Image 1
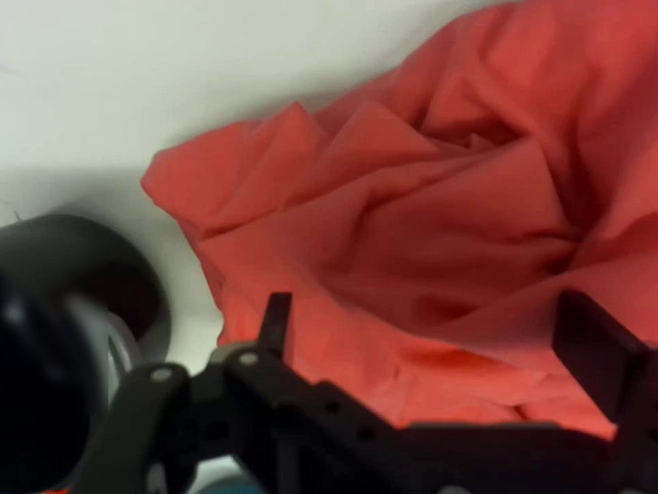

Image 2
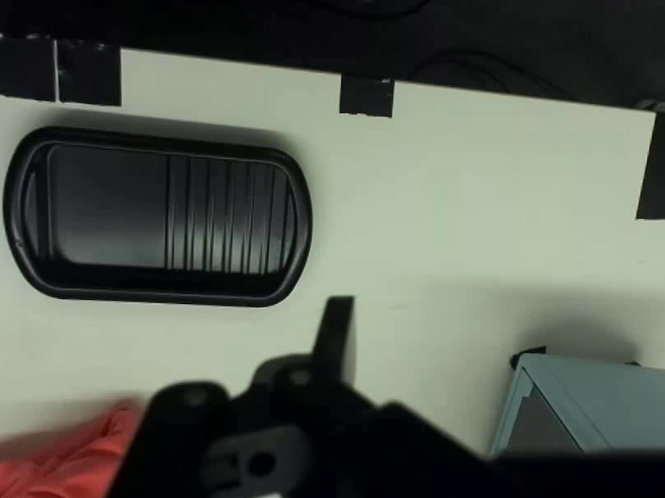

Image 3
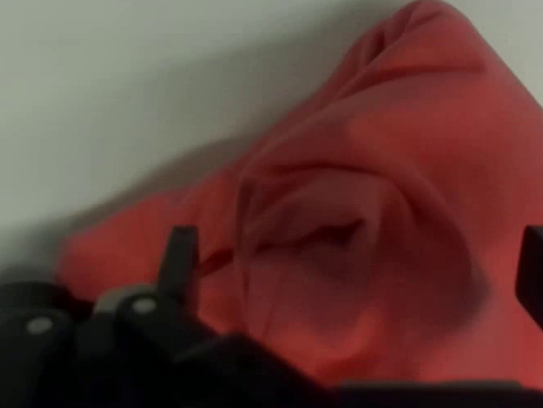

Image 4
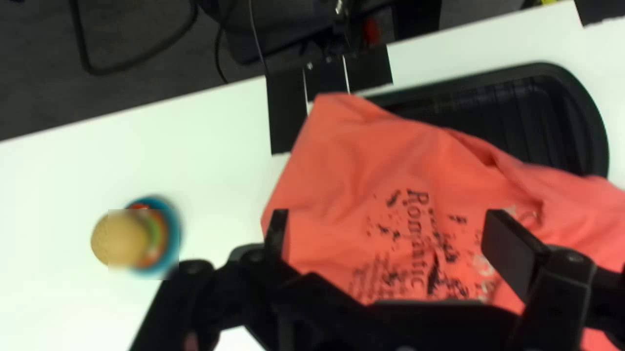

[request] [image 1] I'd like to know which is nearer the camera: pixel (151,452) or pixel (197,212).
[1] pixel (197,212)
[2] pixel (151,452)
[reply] 2
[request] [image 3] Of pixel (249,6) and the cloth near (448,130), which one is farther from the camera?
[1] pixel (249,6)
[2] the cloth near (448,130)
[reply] 1
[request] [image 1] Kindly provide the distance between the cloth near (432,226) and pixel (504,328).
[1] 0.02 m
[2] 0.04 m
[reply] 2
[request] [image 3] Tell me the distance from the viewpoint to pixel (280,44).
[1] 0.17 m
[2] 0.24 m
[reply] 2
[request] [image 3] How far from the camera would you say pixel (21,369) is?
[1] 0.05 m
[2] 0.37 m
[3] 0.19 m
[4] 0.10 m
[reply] 4
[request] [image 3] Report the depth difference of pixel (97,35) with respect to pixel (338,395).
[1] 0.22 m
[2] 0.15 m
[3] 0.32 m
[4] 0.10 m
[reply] 2
